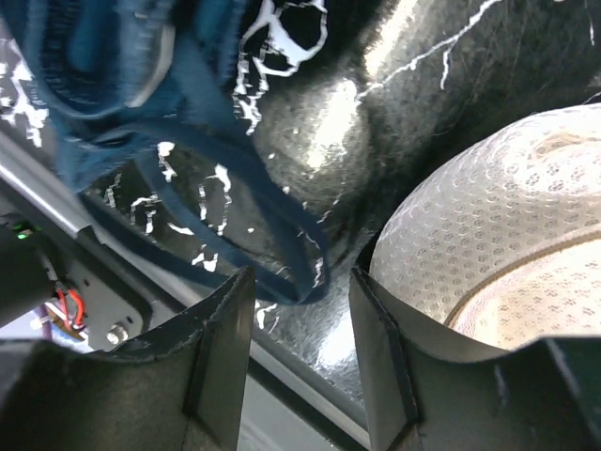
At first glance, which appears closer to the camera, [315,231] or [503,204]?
[503,204]

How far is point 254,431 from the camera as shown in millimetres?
244

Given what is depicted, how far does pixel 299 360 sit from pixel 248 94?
13.3 cm

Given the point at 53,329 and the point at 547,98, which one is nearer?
the point at 547,98

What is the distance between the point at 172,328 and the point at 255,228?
0.275 ft

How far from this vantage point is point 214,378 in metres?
0.083

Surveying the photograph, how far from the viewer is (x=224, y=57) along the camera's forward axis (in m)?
0.134

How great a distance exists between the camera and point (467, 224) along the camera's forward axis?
95 mm

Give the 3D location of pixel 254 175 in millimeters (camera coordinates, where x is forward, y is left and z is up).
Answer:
(149, 20, 22)

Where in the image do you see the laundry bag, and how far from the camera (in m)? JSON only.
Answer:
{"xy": [488, 236], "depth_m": 0.092}

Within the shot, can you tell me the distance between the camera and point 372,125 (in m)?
0.122

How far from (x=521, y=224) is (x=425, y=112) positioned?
0.150ft

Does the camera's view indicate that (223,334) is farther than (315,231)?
No

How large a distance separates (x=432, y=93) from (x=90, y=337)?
0.301m

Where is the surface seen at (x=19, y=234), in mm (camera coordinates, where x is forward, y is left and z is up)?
(239, 188, -3)

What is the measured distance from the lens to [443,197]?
0.100m

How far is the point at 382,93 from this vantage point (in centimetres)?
11.6

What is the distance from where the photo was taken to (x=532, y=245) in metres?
0.086
